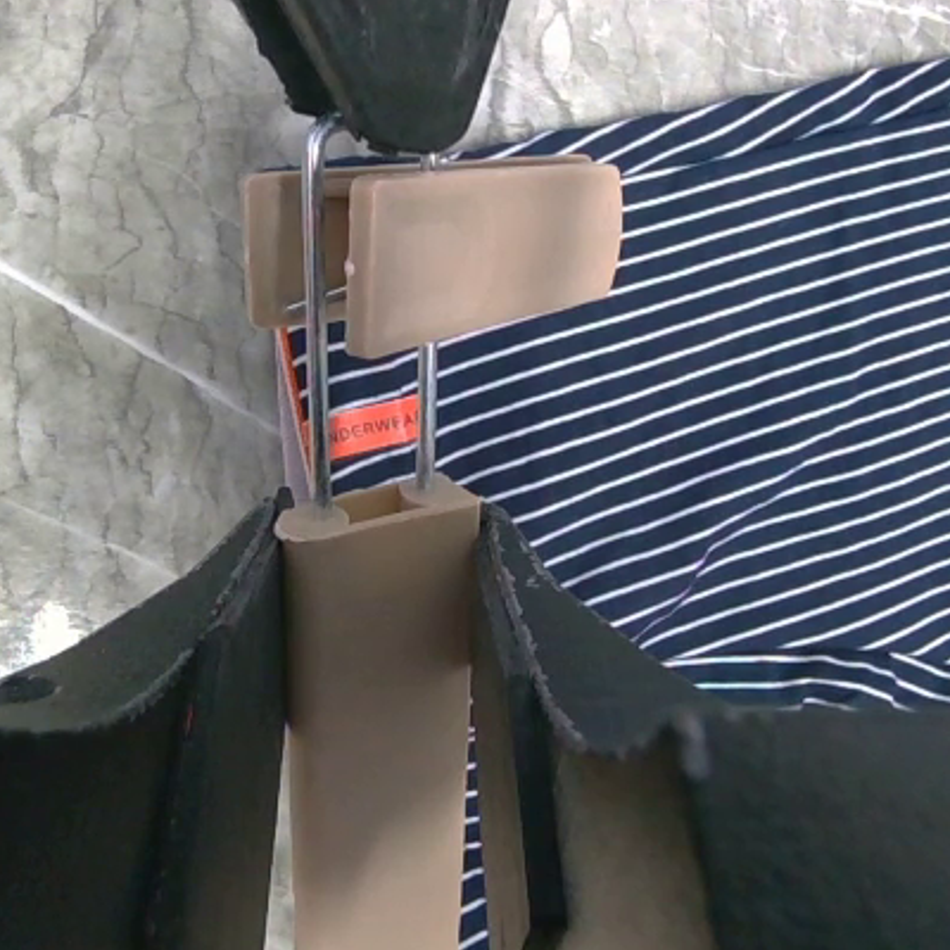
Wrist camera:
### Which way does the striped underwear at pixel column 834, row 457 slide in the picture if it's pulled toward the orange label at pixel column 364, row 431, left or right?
left

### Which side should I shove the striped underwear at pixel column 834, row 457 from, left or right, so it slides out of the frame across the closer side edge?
left

